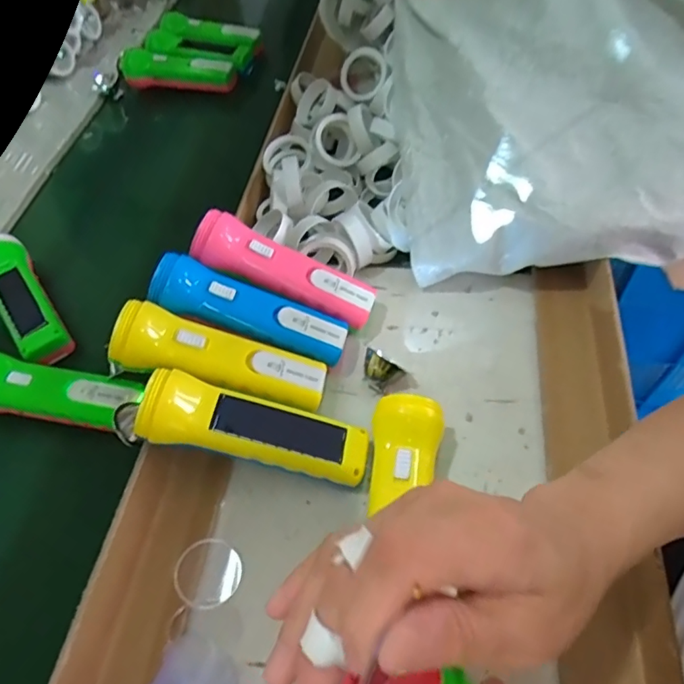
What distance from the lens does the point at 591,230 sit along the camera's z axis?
41.4 cm

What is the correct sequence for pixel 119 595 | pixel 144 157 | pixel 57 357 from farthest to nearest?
pixel 144 157 > pixel 57 357 > pixel 119 595

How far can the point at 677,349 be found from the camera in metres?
0.981

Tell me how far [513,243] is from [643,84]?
0.154 meters

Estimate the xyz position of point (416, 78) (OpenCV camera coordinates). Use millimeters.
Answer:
(70, -246, 492)

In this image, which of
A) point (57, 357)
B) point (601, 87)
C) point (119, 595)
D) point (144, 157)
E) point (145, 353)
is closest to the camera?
point (119, 595)

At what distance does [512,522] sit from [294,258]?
315 mm

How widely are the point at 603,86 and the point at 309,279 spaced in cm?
28.5

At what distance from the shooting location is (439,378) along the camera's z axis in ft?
1.420

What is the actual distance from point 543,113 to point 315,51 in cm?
36.6

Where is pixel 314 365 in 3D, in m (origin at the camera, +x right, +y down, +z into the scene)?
(-0.021, 0.019, 0.412)

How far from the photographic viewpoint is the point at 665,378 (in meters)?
1.055

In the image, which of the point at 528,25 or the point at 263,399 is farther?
the point at 528,25

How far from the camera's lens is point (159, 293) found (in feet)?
1.328

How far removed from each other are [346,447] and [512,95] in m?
0.321

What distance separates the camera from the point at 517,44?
45.7 centimetres

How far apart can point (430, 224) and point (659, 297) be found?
23.04 inches

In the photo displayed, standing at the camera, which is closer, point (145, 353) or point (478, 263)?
point (145, 353)

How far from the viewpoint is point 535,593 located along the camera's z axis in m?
0.174

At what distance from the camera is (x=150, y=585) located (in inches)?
13.63

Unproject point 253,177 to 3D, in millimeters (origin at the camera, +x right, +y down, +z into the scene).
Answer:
(-93, -172, 548)

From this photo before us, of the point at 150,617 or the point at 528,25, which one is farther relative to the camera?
the point at 528,25

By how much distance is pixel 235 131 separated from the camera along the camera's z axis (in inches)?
31.26
